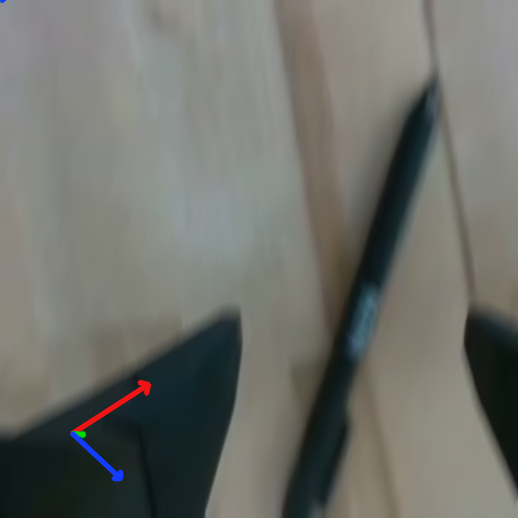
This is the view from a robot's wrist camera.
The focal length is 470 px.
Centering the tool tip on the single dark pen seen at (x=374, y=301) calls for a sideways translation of 0.2 inches right.
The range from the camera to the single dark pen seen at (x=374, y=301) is 5.4 inches.
